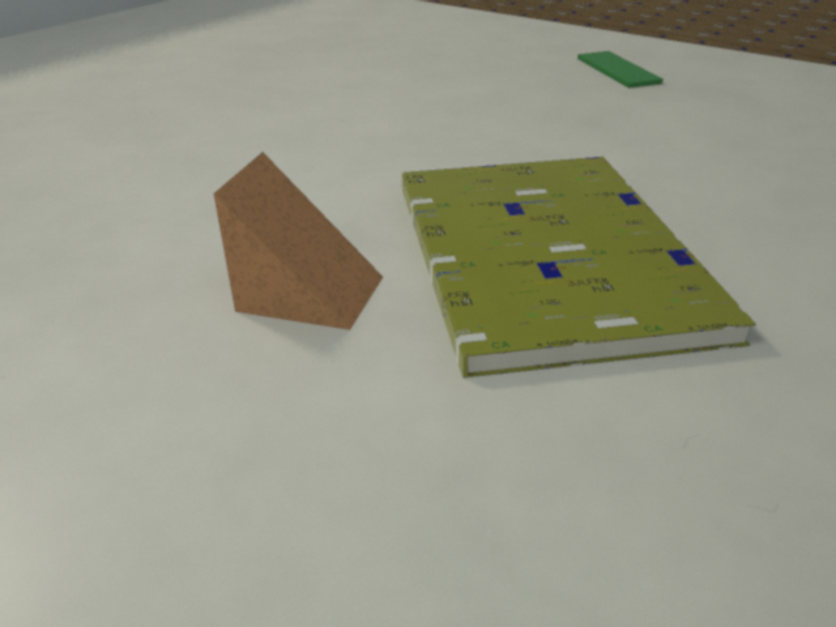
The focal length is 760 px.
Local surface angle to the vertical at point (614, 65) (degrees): 89
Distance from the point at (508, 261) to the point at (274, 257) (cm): 10.7
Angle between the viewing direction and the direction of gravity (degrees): 56
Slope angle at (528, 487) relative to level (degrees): 0
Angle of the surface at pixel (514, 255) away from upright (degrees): 90
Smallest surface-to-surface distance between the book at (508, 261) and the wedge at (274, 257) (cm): 2.2
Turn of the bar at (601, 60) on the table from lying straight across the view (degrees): 72
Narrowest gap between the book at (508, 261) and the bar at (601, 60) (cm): 16.8
